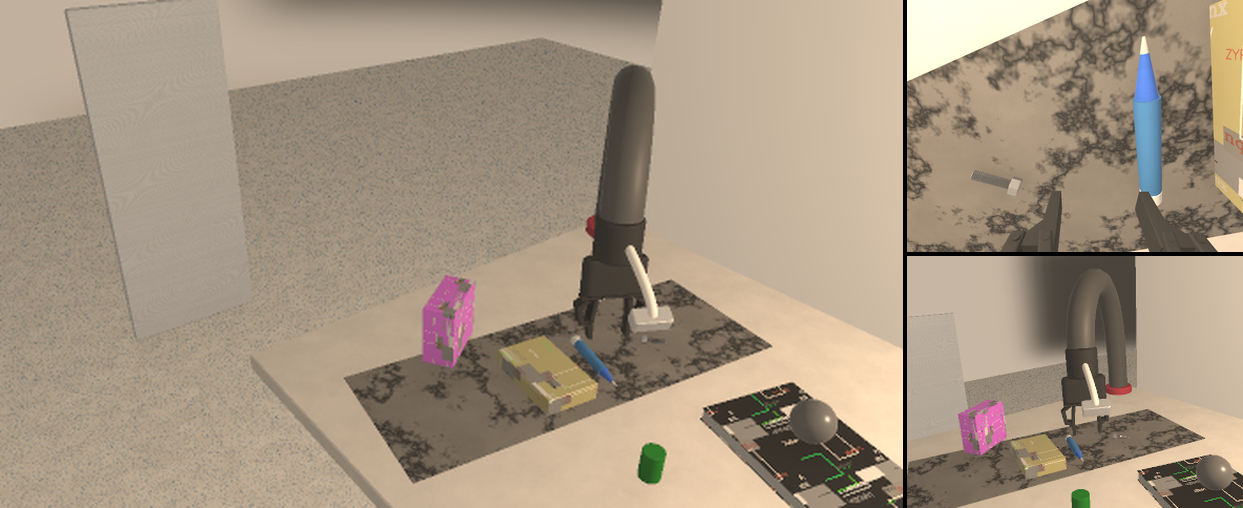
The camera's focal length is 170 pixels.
distance from camera to the spot at pixel <1123, 119>? ~11.7 cm.
Guess how far the bolt @ <999, 181> is from the lens. ~13.5 cm.
Where along the depth axis is the marker @ <1148, 127>, counting from the camera? ~10.2 cm.
What's the front-to-back distance from the spot at pixel <1084, 59> to the spot at pixel <988, 160>, relative to the camera? ~3.5 cm.
